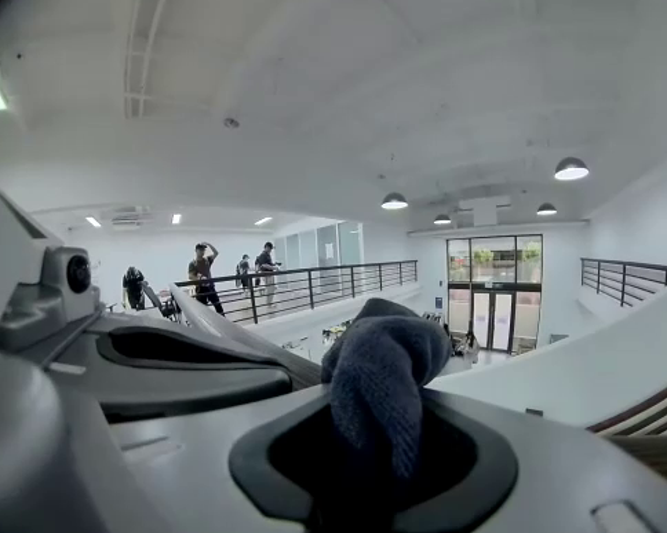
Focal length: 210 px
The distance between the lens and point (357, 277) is 5.67 metres.
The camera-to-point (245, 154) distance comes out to 3.23 metres.
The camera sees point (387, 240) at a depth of 6.53 metres.
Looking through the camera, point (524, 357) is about 0.98 metres away.
